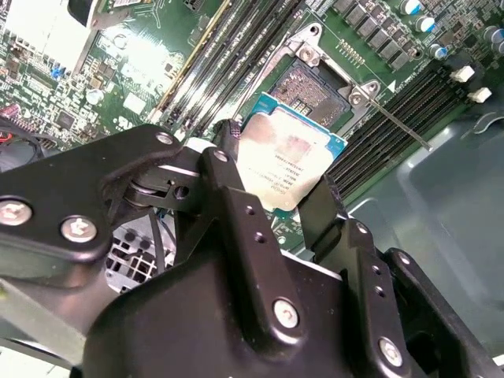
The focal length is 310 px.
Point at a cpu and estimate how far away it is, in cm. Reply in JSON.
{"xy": [290, 153], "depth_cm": 14.4}
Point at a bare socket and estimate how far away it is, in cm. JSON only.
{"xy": [315, 86], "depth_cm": 21.1}
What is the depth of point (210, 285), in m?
0.070
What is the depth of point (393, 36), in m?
0.193
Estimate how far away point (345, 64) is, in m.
0.205
